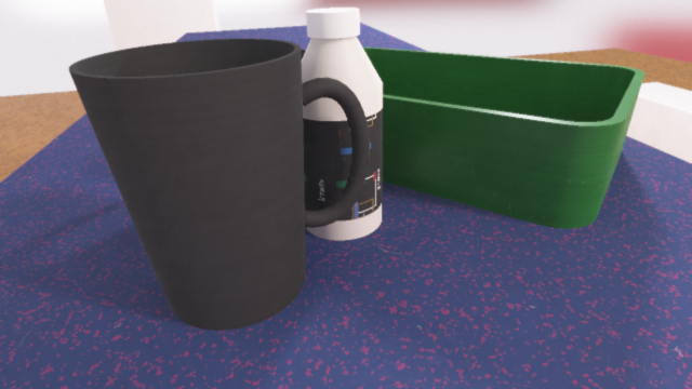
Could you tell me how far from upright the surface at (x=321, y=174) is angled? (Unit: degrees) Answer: ~0°
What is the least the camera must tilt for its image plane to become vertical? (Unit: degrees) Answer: ~28°
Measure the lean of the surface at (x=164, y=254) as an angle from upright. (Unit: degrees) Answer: ~4°
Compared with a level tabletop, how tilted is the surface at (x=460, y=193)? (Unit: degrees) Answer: ~90°
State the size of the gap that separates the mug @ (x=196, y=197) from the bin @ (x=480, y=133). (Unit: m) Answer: ~0.083 m
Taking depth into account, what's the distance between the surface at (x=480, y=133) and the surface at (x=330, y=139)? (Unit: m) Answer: ~0.107 m
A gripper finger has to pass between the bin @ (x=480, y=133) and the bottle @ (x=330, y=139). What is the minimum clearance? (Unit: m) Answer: ~0.037 m
